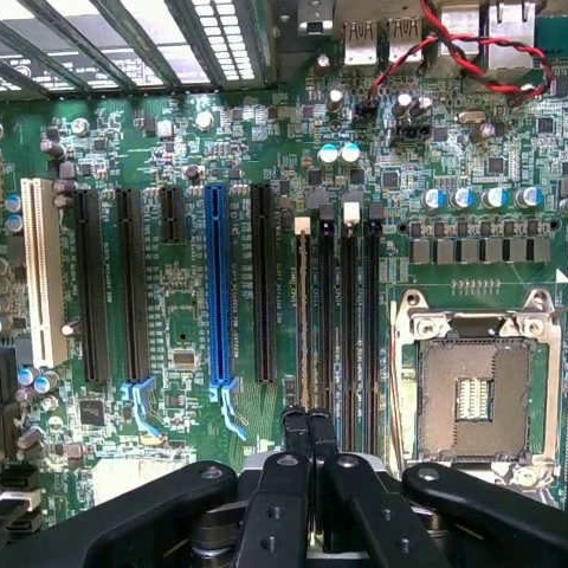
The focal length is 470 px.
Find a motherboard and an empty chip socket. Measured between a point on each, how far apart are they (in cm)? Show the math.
Motherboard: pixel (184, 237), depth ≈ 21.4 cm
Empty chip socket: pixel (475, 395), depth ≈ 21.3 cm
Difference in the image plane ≈ 15.3 cm
Depth difference = 21.4 − 21.3 = 0.1 cm
Straight-line distance = √(difference in the image plane² + depth difference²) = √(15.3² + 0.1²) = 15.3 cm
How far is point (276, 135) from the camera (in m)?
0.21
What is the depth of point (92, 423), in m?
0.23
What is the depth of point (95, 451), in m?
0.23
